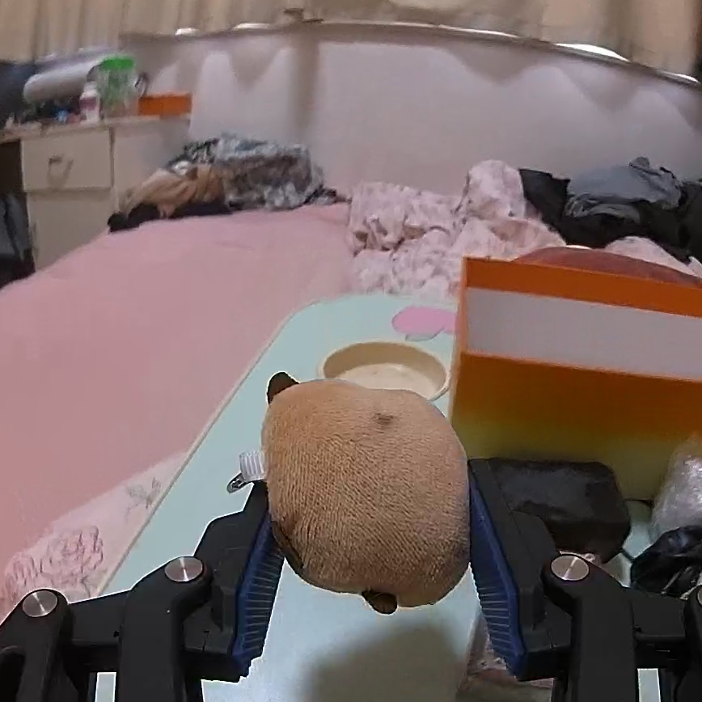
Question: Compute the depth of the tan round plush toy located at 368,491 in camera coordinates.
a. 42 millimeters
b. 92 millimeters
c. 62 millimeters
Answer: b

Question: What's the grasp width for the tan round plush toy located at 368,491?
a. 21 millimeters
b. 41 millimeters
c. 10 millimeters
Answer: b

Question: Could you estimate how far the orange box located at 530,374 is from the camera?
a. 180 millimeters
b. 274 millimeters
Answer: a

